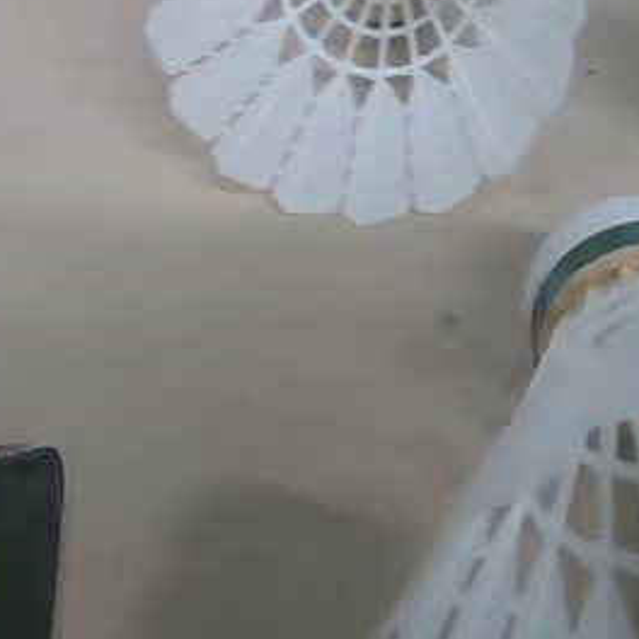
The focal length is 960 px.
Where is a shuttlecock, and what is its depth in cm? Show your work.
Pixel: (366, 18)
Endpoints: (151, 14), (582, 14)
Apparent size = 582 - 151 = 431 px
Actual size ~ 7.5 cm
Depth = focal length * actual size / apparent size = 960 * 7.5 / 431 = 16.7 cm
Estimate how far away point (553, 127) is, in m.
0.160
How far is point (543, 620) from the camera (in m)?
0.097
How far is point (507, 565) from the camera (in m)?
0.099
